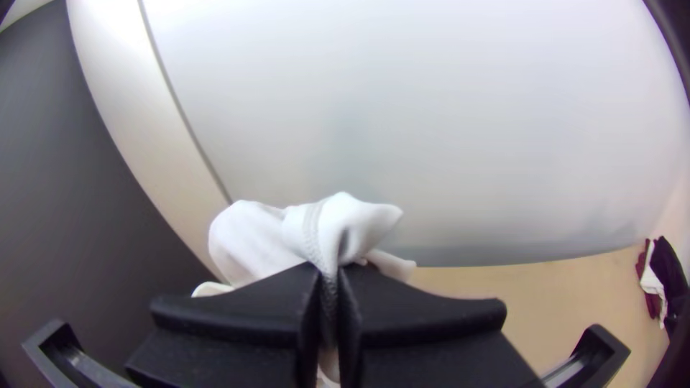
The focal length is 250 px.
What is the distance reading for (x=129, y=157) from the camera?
2.711ft

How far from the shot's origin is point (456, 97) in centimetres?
40.4

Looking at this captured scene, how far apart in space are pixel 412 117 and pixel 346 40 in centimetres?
19.9

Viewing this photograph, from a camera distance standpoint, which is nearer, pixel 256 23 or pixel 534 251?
pixel 256 23

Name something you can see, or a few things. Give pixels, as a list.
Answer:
- shirt (338, 222)

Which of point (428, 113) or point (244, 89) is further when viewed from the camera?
point (244, 89)

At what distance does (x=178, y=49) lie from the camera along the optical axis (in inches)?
18.33

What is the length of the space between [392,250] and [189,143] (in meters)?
0.71

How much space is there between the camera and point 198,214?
0.92 metres

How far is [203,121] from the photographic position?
604mm

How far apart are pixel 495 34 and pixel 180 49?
2.322ft

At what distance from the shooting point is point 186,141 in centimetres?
67.1

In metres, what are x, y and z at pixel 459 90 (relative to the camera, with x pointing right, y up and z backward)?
(0.251, 0.207, -0.392)

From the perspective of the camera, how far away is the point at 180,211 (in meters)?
0.95

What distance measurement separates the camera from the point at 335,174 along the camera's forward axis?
0.60 m

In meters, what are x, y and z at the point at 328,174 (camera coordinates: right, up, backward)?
(0.001, 0.059, -0.610)

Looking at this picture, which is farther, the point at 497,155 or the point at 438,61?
the point at 497,155

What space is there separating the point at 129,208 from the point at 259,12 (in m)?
1.01
